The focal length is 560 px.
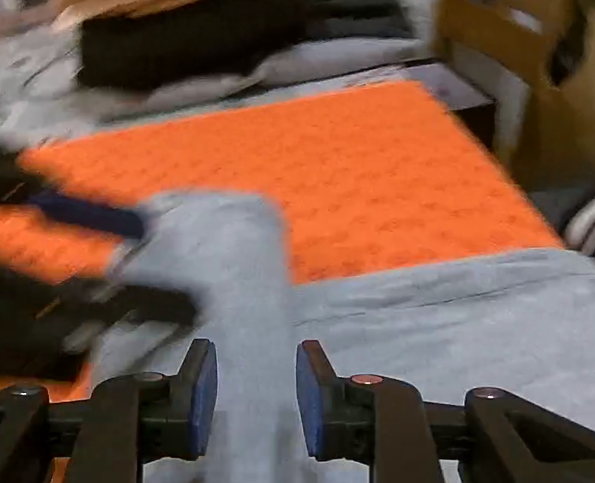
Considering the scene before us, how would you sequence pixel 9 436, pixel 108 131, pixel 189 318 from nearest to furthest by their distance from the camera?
pixel 9 436
pixel 189 318
pixel 108 131

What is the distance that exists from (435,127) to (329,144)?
8.5cm

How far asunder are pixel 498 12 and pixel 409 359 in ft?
3.162

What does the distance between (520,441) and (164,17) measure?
1.524 ft

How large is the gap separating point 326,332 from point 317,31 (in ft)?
1.130

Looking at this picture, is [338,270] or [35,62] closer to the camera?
[338,270]

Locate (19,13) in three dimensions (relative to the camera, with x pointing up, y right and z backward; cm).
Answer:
(40.4, -48.9, -84.9)

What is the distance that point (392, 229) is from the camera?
1.081ft

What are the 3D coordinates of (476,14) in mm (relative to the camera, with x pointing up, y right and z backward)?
(459, 373, -1040)

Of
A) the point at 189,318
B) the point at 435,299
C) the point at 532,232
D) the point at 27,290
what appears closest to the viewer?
the point at 27,290

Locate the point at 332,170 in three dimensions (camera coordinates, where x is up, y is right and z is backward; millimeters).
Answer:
(49, 24, -386)

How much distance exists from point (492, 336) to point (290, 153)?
8.55 inches

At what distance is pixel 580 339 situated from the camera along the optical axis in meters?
0.240

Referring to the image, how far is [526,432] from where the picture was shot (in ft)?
0.267

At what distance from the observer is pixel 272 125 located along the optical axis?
0.449m

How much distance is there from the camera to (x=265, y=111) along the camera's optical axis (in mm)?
470

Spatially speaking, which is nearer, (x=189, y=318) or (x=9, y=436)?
(x=9, y=436)

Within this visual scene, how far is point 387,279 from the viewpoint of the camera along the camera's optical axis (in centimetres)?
28.5

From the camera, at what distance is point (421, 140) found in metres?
0.407

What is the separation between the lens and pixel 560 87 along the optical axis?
0.740 meters

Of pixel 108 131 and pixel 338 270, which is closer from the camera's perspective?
pixel 338 270

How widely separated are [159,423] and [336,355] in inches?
6.61

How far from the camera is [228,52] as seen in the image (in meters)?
0.473
